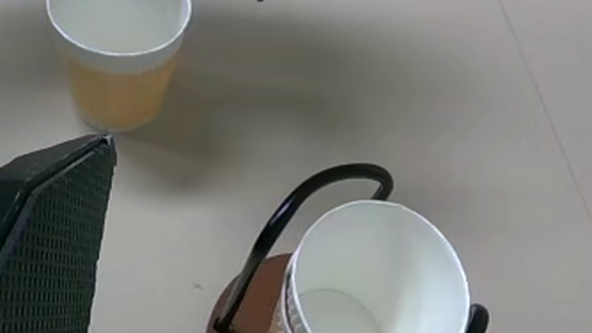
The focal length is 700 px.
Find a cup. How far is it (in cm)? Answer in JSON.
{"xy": [116, 25], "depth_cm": 38.7}
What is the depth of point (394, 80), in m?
0.474
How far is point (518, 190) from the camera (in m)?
0.441
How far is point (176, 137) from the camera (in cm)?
41.4
